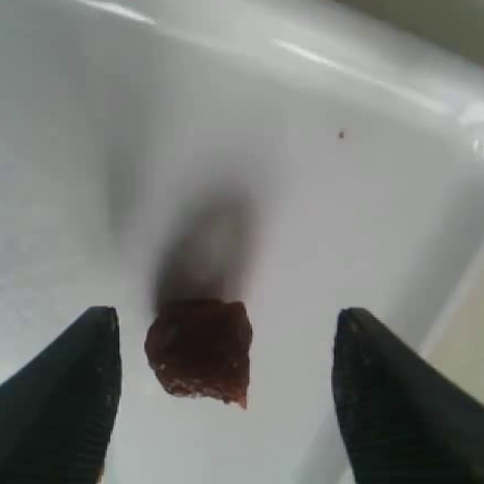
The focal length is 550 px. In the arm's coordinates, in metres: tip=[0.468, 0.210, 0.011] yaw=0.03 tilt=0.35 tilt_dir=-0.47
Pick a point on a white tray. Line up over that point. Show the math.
White tray: at (74, 99)
Where the gripper would land: (209, 307)
Gap right in the picture ≈ -0.024 m
Gap up in the picture ≈ 0.048 m
Picture right, in the arm's axes = (cos(yaw), sin(yaw)) = (cos(0.03), sin(0.03)) = (1.000, 0.030)
Picture up, in the arm's axes = (-sin(yaw), cos(yaw)) = (-0.030, 1.000)
Move = gap right × picture right + gap up × picture up = -0.024 × (1.000, 0.030) + 0.048 × (-0.030, 1.000) = (-0.025, 0.047) m
Goal = tip + move = (0.468, 0.210) + (-0.025, 0.047) = (0.443, 0.257) m
Distance to move = √((-0.025)² + 0.047²) = 0.053 m
Lined up before moving (within 0.02 m)? 0.053 ≥ 0.02, so no
